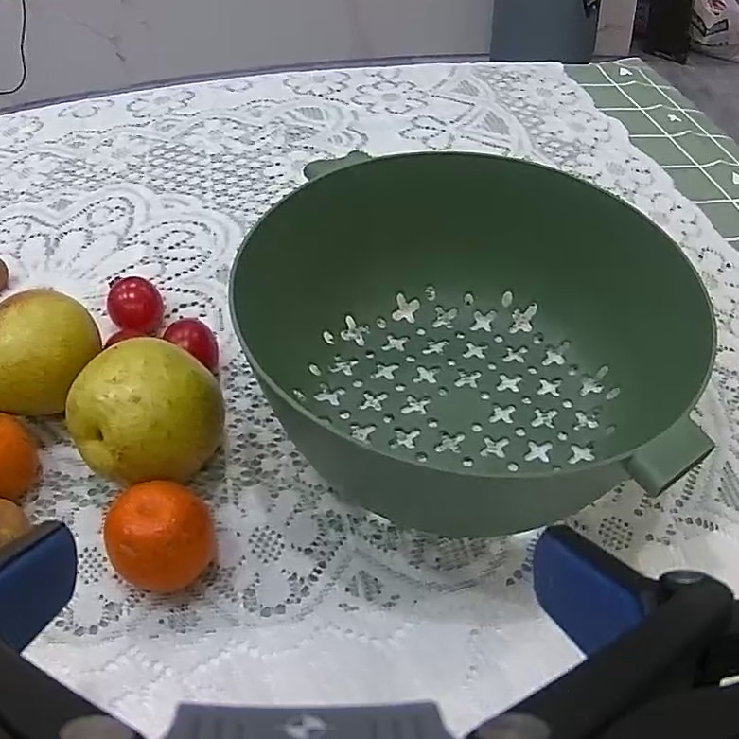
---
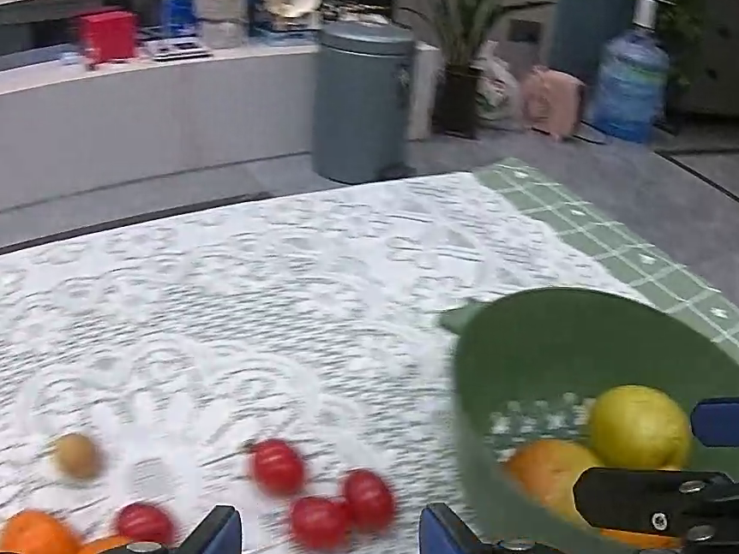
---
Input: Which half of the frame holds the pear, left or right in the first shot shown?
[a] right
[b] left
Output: b
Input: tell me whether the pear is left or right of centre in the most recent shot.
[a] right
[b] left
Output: a
